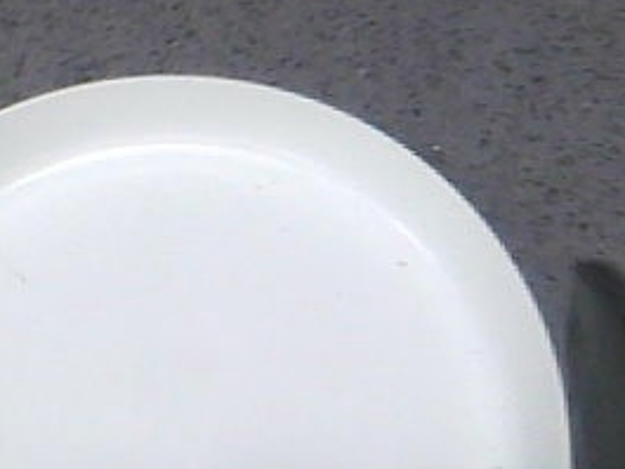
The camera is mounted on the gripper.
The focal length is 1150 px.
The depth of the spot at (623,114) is 336 mm.
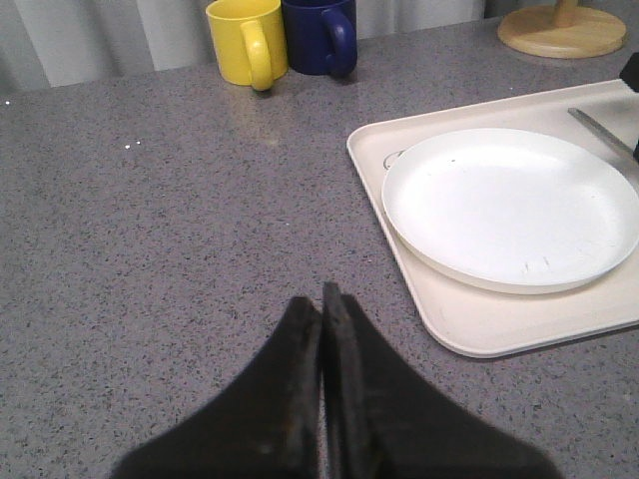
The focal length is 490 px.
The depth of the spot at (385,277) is 350 mm.
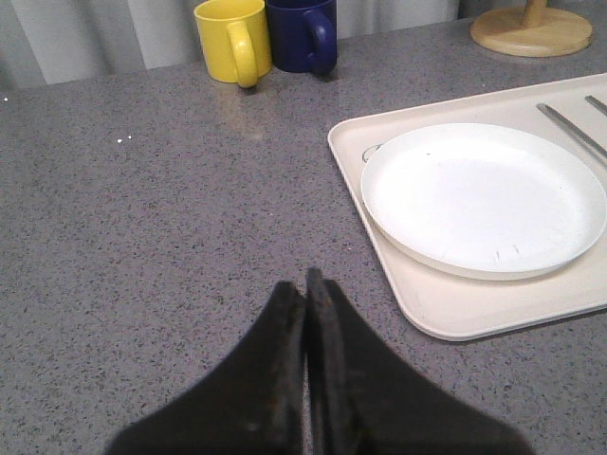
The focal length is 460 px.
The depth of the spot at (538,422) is 257 mm.
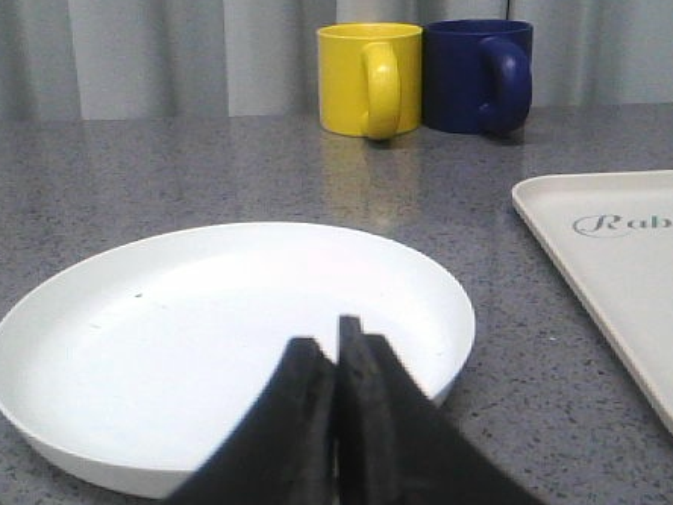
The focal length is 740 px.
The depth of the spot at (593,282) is 347 mm.
